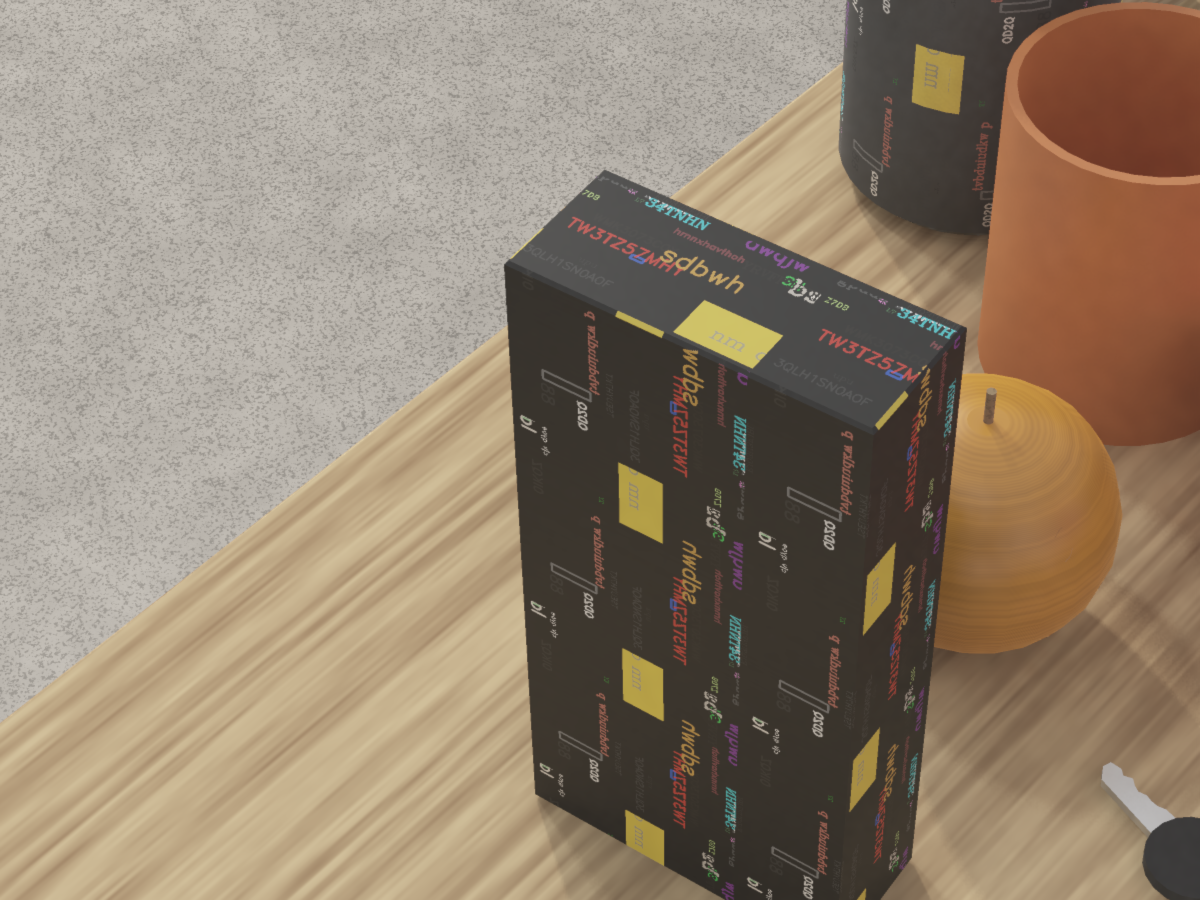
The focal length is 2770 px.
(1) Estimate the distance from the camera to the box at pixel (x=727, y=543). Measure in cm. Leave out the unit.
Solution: 57.0
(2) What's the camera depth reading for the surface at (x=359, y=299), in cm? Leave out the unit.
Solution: 211.8
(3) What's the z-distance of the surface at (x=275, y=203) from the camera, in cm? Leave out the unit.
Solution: 219.8
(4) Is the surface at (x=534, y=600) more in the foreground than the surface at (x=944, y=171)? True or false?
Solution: True.
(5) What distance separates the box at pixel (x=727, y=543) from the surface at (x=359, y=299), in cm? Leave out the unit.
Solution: 156.8
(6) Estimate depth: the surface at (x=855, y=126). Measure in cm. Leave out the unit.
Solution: 81.8
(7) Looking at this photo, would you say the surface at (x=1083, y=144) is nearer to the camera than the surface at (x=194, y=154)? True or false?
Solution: True.
